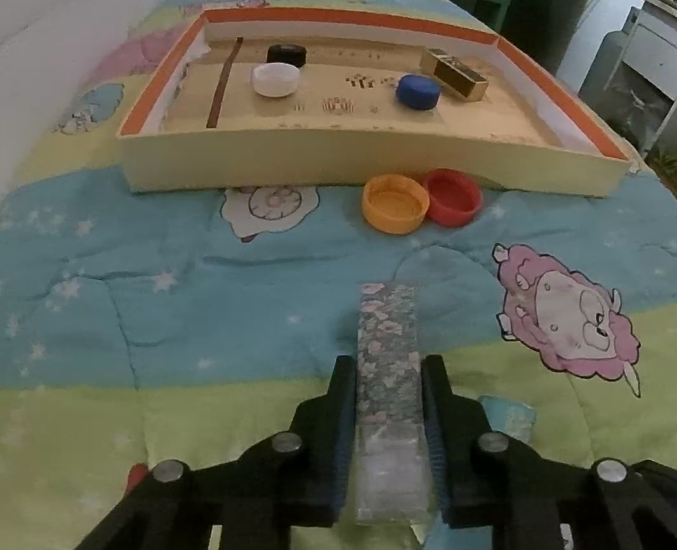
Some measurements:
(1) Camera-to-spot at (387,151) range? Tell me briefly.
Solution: The spot at (387,151) sits 17.6 centimetres from the camera.
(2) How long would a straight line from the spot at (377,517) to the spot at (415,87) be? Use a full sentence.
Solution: Between the spot at (377,517) and the spot at (415,87), the distance is 24.5 centimetres.
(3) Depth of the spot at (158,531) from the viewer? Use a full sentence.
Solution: From the viewpoint of this photo, the spot at (158,531) is 5.4 centimetres away.
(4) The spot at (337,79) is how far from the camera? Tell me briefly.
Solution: The depth of the spot at (337,79) is 25.4 centimetres.
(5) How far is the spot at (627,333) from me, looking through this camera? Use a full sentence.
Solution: The camera is separated from the spot at (627,333) by 15.1 centimetres.
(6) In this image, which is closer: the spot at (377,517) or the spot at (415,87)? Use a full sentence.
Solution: Looking at the spot at (377,517) and the spot at (415,87), what sits nearer the lens is the spot at (377,517).
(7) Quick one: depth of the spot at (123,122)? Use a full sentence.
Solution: The range from the camera to the spot at (123,122) is 15.6 centimetres.
